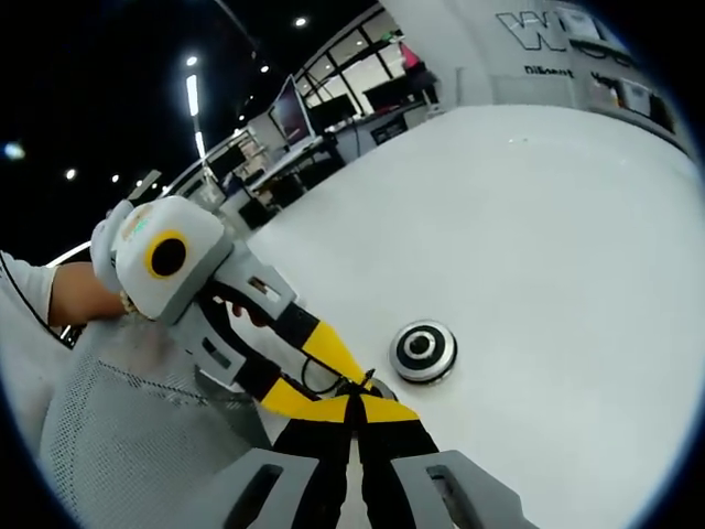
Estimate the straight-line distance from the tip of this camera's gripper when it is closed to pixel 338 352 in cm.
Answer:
2.6

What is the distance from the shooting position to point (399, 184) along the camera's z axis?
368mm

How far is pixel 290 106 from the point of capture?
588 millimetres

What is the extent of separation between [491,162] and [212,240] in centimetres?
39.3

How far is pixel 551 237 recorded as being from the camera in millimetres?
157

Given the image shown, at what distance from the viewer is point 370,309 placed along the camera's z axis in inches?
7.98

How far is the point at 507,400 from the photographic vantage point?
0.332ft

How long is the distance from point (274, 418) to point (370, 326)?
0.113 metres

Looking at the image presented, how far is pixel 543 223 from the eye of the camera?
172 mm

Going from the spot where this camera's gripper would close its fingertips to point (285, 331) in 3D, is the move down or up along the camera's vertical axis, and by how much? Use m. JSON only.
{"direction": "up", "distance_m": 0.033}

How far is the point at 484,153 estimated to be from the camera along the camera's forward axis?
1.083ft

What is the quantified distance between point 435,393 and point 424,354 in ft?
0.094

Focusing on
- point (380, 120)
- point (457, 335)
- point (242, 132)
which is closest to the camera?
point (457, 335)

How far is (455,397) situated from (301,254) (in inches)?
11.18

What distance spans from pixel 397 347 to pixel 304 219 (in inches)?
14.37

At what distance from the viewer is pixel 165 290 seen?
0.099 metres

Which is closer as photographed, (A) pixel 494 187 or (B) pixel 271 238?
(A) pixel 494 187

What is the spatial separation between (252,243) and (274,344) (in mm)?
359

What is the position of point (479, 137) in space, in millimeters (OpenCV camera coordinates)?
(284, -328, 403)

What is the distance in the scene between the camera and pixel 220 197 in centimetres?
427.9

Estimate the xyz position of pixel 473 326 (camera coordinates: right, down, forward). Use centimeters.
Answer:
(8.2, 3.2, 14.6)

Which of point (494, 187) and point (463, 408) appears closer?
point (463, 408)

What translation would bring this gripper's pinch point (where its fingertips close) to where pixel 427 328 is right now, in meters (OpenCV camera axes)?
(0.042, -0.031, 0.015)

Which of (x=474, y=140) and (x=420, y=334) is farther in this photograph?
(x=474, y=140)

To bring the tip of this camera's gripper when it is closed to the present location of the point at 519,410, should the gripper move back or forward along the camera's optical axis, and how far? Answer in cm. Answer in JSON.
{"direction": "back", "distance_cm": 3.3}

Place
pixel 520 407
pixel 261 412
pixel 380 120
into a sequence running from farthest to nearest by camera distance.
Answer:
pixel 380 120 > pixel 261 412 > pixel 520 407

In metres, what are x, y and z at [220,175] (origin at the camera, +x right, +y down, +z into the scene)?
(-1.948, -1.519, 2.723)
